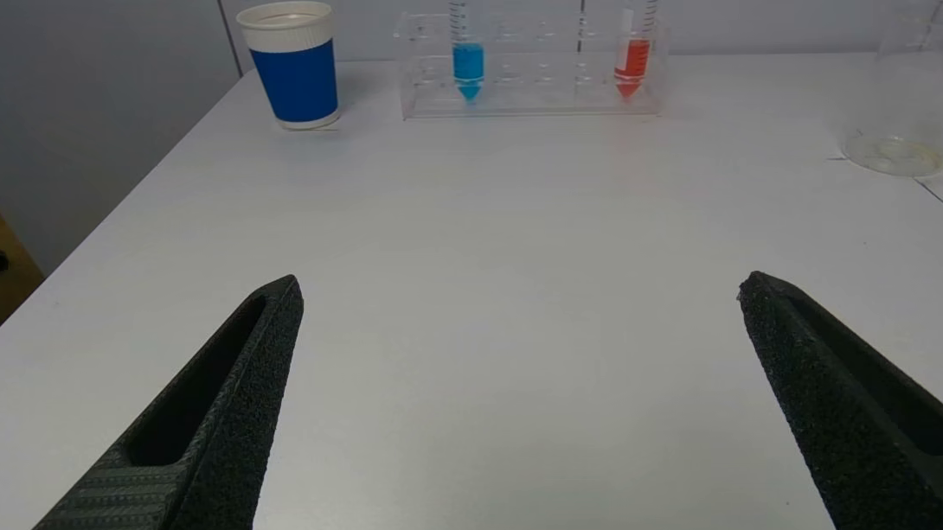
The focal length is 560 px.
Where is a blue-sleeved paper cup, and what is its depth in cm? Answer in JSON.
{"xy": [287, 27], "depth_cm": 43.9}
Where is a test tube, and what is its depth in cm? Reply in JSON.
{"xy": [468, 54], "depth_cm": 50.3}
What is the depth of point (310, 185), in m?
0.430
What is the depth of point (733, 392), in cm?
26.6
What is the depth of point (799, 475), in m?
0.231
